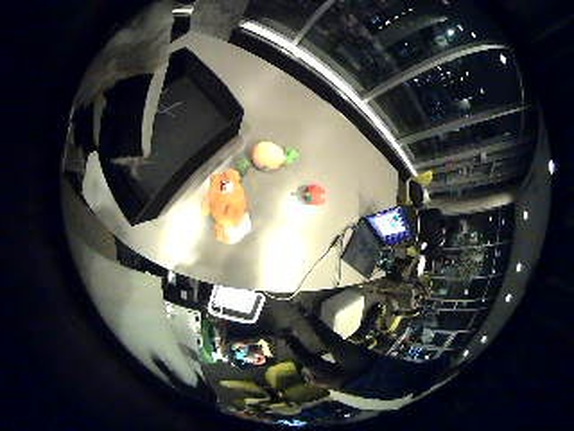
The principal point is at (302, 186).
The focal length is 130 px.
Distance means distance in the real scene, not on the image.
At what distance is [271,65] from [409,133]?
9.012 feet

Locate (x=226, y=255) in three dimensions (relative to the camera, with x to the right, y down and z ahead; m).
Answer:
(-0.243, 0.237, 0.350)

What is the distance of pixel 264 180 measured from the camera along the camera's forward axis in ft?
1.507

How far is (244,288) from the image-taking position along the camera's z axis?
1.155 feet

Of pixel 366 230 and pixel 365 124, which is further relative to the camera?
pixel 365 124

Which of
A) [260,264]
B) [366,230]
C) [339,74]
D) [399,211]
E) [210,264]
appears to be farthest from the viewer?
[339,74]

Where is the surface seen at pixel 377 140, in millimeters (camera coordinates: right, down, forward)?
(1463, -786, 2426)

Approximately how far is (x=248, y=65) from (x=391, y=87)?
1.829 m

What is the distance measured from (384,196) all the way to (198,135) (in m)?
1.119

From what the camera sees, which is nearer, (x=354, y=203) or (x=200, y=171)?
(x=200, y=171)

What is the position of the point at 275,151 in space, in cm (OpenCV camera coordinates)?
(-9.0, -8.9, 40.9)

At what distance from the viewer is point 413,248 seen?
2.026 metres

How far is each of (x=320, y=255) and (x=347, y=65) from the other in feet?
7.869

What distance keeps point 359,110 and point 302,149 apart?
60.90 inches

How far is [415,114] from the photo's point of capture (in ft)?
6.251

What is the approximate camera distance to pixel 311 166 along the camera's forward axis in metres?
0.579

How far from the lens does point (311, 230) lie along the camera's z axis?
0.529 m

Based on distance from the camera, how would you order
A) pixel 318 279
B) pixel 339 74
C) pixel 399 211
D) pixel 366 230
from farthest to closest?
pixel 339 74, pixel 366 230, pixel 399 211, pixel 318 279

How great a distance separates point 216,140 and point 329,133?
1.750ft

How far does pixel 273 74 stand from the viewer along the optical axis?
0.537 meters

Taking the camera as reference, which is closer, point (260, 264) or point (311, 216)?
point (260, 264)

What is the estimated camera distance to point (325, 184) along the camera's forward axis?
0.607 metres

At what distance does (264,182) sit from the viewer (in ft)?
1.504
